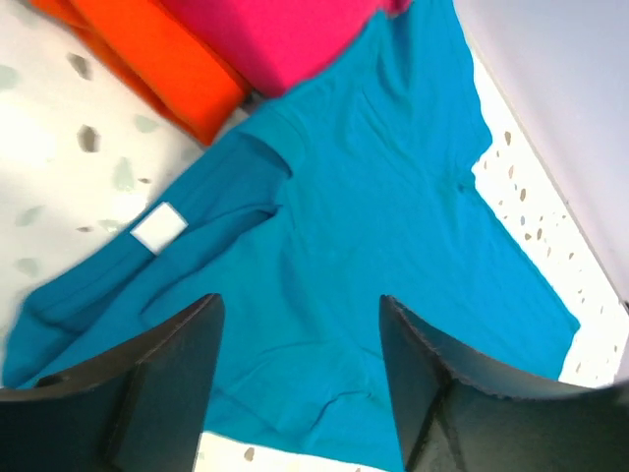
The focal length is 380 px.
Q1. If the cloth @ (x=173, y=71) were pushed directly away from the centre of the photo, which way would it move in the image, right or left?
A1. left

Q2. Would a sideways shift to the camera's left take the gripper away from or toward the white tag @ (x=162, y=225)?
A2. toward

